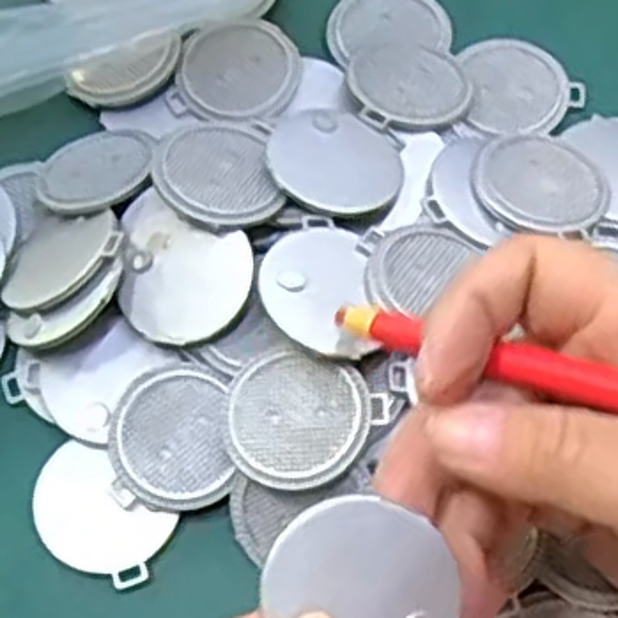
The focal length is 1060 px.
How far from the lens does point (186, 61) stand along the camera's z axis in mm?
350

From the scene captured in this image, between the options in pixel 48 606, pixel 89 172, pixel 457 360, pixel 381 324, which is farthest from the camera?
pixel 89 172

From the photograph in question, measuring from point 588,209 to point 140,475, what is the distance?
15.1 cm

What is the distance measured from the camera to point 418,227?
308 mm

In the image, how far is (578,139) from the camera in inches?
13.26

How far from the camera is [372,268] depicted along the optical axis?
29.8 cm

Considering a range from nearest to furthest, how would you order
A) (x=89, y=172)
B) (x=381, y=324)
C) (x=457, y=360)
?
(x=457, y=360)
(x=381, y=324)
(x=89, y=172)

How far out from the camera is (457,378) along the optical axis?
0.754 feet

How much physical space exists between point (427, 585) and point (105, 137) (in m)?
0.188

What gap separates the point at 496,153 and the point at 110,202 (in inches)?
4.60

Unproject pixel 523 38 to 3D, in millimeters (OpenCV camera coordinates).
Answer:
(71, -90, 357)

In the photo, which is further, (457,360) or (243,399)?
(243,399)

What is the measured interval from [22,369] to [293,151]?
0.337 ft

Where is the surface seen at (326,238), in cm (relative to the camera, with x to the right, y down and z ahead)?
(0.5, -2.0, 30.2)

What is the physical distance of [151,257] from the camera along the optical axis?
0.306m

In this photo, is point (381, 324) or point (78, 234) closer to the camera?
point (381, 324)

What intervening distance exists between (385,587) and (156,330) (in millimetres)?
113

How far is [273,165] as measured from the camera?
12.18 inches

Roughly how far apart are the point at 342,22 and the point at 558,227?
108 millimetres

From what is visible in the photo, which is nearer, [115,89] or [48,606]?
[48,606]

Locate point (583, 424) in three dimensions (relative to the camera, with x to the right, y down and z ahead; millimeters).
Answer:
(56, 23, 217)

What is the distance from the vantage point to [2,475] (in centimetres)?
30.0

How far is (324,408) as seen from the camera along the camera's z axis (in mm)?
283
